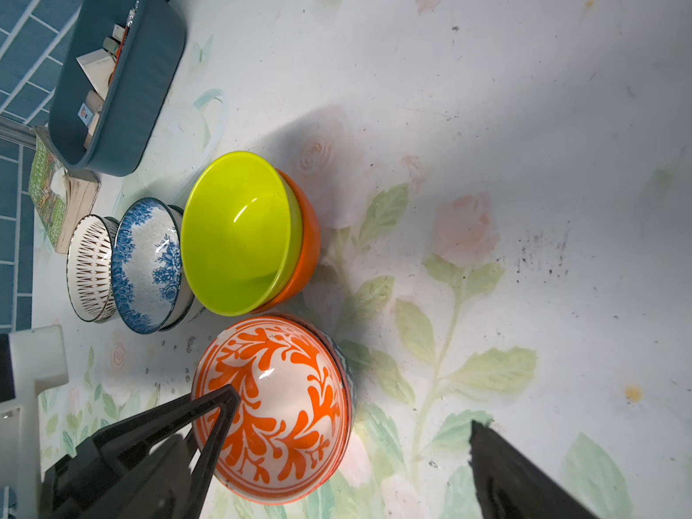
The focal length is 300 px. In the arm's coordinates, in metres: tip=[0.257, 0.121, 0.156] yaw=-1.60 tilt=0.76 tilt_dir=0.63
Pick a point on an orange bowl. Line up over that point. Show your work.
Orange bowl: pixel (311, 239)
Going straight down, the gripper lands at: (424, 368)
Gap right in the image ≈ -0.069 m
Gap up in the image ≈ 0.089 m
Image right, in the arm's axes = (cos(yaw), sin(yaw)) = (cos(-1.60), sin(-1.60)) = (-0.029, -1.000)
Image up, in the arm's axes = (-sin(yaw), cos(yaw)) = (1.000, -0.029)
Move = gap right * image right + gap up * image up = -0.069 * (-0.029, -1.000) + 0.089 * (1.000, -0.029) = (0.091, 0.066) m
Goal = tip + move = (0.257, 0.121) + (0.091, 0.066) = (0.348, 0.187) m
Length of the move = sqrt(0.091^2 + 0.066^2) = 0.112 m
Lined up to begin with (within 0.02 m)? 0.112 >= 0.02, so no
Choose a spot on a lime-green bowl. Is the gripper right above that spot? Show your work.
Lime-green bowl: pixel (241, 226)
Going straight down, the gripper lands at: (424, 368)
Gap right in the image ≈ -0.142 m
Gap up in the image ≈ 0.108 m
Image right, in the arm's axes = (cos(yaw), sin(yaw)) = (cos(-1.60), sin(-1.60)) = (-0.029, -1.000)
Image up, in the arm's axes = (-sin(yaw), cos(yaw)) = (1.000, -0.029)
Move = gap right * image right + gap up * image up = -0.142 * (-0.029, -1.000) + 0.108 * (1.000, -0.029) = (0.112, 0.139) m
Goal = tip + move = (0.257, 0.121) + (0.112, 0.139) = (0.369, 0.260) m
Length of the move = sqrt(0.112^2 + 0.139^2) = 0.179 m
Lined up (within 0.02 m)? 0.179 >= 0.02, so no
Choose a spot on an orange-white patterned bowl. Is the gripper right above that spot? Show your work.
Orange-white patterned bowl: pixel (291, 428)
Going straight down, the gripper lands at: (424, 368)
Gap right in the image ≈ -0.087 m
Gap up in the image ≈ -0.042 m
Image right, in the arm's axes = (cos(yaw), sin(yaw)) = (cos(-1.60), sin(-1.60)) = (-0.029, -1.000)
Image up, in the arm's axes = (-sin(yaw), cos(yaw)) = (1.000, -0.029)
Move = gap right * image right + gap up * image up = -0.087 * (-0.029, -1.000) + (-0.042) * (1.000, -0.029) = (-0.039, 0.088) m
Goal = tip + move = (0.257, 0.121) + (-0.039, 0.088) = (0.218, 0.209) m
Length of the move = sqrt((-0.039)^2 + 0.088^2) = 0.096 m
Lined up (within 0.02 m)? 0.096 >= 0.02, so no
